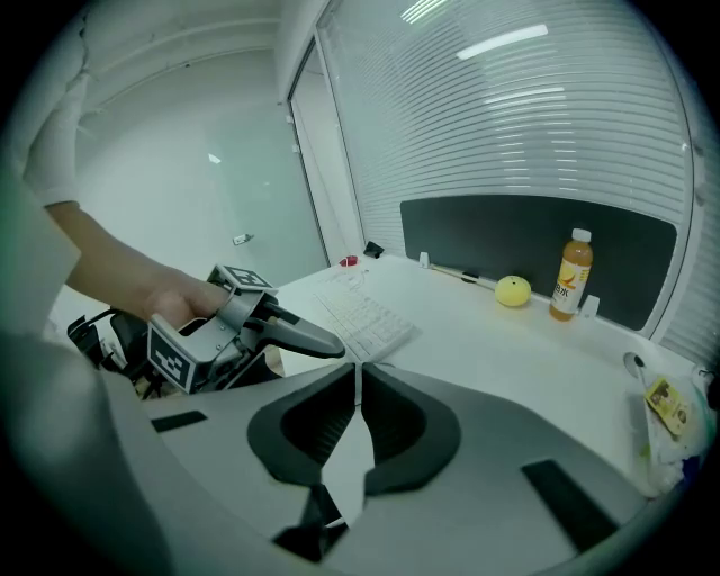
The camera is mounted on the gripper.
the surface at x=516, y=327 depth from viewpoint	0.27 metres
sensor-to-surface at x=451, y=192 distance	0.42 metres
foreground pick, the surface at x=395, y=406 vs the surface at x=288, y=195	the surface at x=395, y=406
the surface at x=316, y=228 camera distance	1.68 metres
